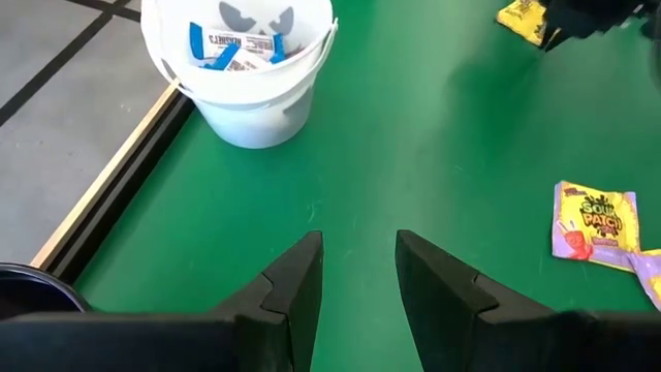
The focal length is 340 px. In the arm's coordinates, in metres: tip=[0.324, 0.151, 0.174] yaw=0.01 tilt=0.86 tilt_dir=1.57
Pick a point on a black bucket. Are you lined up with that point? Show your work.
Black bucket: pixel (33, 292)
Spot straight below the gripper: (345, 324)
Error right in the picture ≈ -0.172 m
Error up in the picture ≈ 0.003 m
Picture right, in the arm's axes = (cos(yaw), sin(yaw)) = (cos(0.01), sin(0.01)) = (1.000, 0.010)
Picture up, in the arm's axes = (-sin(yaw), cos(yaw)) = (-0.010, 1.000)
Move = error right × picture right + error up × picture up = -0.172 × (1.000, 0.010) + 0.003 × (-0.010, 1.000) = (-0.172, 0.001) m
Target = tip + move = (0.324, 0.151) + (-0.172, 0.001) = (0.152, 0.152) m
Distance to move = √((-0.172)² + 0.001²) = 0.172 m
Lined up (within 0.02 m)? 0.172 ≥ 0.02, so no
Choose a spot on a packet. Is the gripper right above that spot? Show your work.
Packet: pixel (595, 237)
Spot straight below the gripper: (345, 324)
Error right in the picture ≈ 0.228 m
Error up in the picture ≈ 0.072 m
Picture right, in the arm's axes = (cos(yaw), sin(yaw)) = (cos(0.01), sin(0.01)) = (1.000, 0.010)
Picture up, in the arm's axes = (-sin(yaw), cos(yaw)) = (-0.010, 1.000)
Move = error right × picture right + error up × picture up = 0.228 × (1.000, 0.010) + 0.072 × (-0.010, 1.000) = (0.227, 0.074) m
Target = tip + move = (0.324, 0.151) + (0.227, 0.074) = (0.551, 0.225) m
Distance to move = √(0.227² + 0.074²) = 0.239 m
Lined up (within 0.02 m)? 0.239 ≥ 0.02, so no
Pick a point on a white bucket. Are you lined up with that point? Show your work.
White bucket: pixel (253, 103)
Spot straight below the gripper: (345, 324)
Error right in the picture ≈ -0.072 m
Error up in the picture ≈ 0.149 m
Picture right, in the arm's axes = (cos(yaw), sin(yaw)) = (cos(0.01), sin(0.01)) = (1.000, 0.010)
Picture up, in the arm's axes = (-sin(yaw), cos(yaw)) = (-0.010, 1.000)
Move = error right × picture right + error up × picture up = -0.072 × (1.000, 0.010) + 0.149 × (-0.010, 1.000) = (-0.073, 0.148) m
Target = tip + move = (0.324, 0.151) + (-0.073, 0.148) = (0.251, 0.299) m
Distance to move = √((-0.073)² + 0.148²) = 0.165 m
Lined up (within 0.02 m)? 0.165 ≥ 0.02, so no
